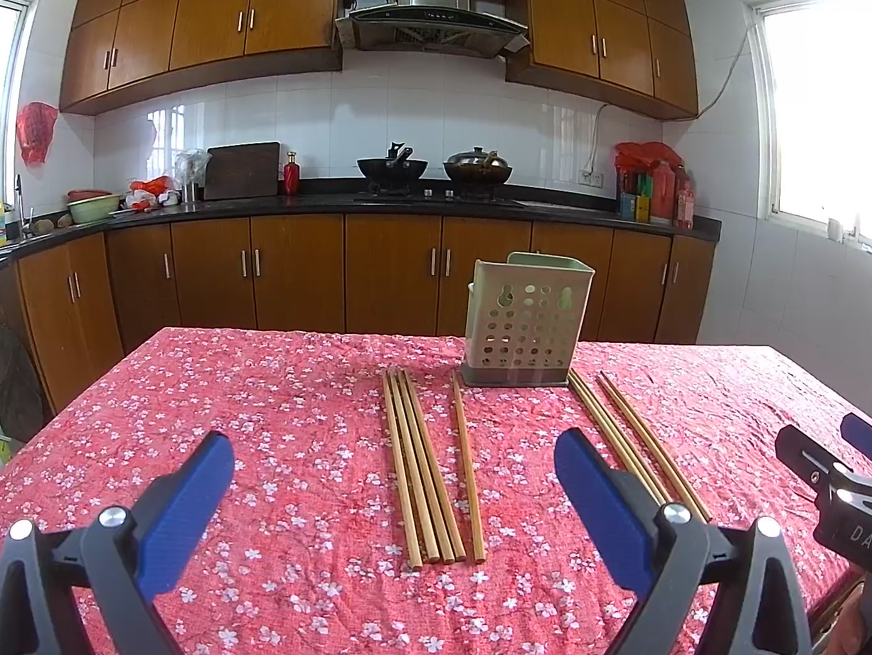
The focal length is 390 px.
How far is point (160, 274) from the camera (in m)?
1.46
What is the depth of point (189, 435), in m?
0.31
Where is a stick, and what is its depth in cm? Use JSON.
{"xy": [462, 423], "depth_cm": 35.7}
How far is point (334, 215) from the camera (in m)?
1.43
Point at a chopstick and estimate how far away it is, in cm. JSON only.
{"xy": [674, 474], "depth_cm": 26.4}
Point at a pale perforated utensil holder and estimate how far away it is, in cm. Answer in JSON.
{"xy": [528, 301], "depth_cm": 39.2}
